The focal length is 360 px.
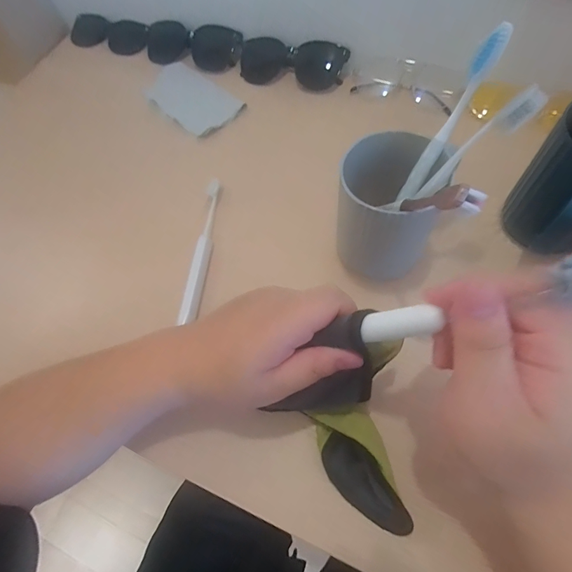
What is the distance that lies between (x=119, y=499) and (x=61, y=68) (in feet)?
3.909

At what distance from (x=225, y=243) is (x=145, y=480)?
1066 mm

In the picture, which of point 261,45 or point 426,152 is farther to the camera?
point 261,45

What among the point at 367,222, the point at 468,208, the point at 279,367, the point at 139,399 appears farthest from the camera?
the point at 367,222

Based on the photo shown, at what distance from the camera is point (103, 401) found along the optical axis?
251mm

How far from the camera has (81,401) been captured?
24.2 cm

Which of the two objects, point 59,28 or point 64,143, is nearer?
point 64,143

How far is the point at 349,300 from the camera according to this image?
0.222 m

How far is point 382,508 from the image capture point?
0.257 m

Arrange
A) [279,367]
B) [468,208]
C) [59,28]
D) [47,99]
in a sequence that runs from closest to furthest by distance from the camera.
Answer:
[468,208] → [279,367] → [47,99] → [59,28]

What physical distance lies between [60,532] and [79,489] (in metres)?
0.113

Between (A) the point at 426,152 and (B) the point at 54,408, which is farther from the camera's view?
(A) the point at 426,152

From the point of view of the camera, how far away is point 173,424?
0.279 m

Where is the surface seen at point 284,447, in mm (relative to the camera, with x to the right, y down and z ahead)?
(-1, 129, 290)

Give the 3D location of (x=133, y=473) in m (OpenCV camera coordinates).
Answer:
(-0.499, 0.613, 1.189)

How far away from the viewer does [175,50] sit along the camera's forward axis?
0.492 meters

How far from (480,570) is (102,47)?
2.317ft

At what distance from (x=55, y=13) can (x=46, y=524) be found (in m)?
1.273

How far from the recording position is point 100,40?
20.29 inches

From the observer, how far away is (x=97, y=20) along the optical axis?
1.707 ft

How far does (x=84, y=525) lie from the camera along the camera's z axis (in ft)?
3.566

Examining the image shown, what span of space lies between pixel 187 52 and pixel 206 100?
0.308ft

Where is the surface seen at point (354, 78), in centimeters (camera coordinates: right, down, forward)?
(8.5, -25.7, 44.9)
